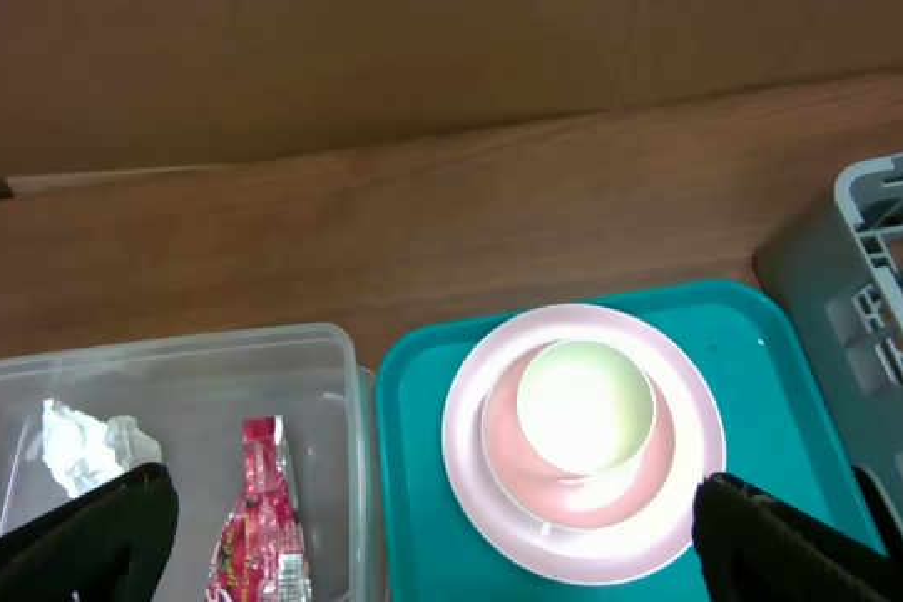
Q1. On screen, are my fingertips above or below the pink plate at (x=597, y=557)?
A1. above

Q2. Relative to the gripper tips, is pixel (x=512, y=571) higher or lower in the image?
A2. lower

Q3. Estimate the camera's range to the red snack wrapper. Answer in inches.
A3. 14.1 inches

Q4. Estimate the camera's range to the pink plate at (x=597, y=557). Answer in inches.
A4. 13.5 inches

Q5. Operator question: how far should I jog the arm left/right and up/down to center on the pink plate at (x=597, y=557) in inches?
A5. 4.0 inches to the right / 8.8 inches down

